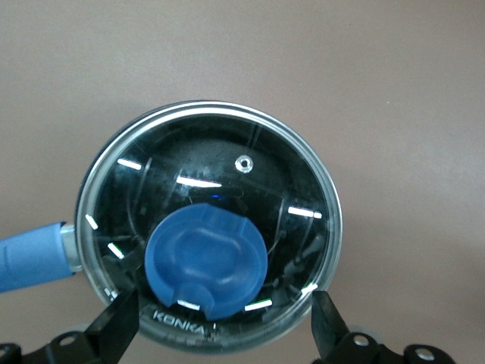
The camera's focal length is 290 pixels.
- Suppose a robot drags the handle at pixel (32, 255) a little to the left. Relative to the image, is that away from the centre or toward the centre? Format: JSON
- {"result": "away from the centre"}
- Does the handle at pixel (32, 255) appear somewhere other than left of the photo's centre? Format: JSON
- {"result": "no"}
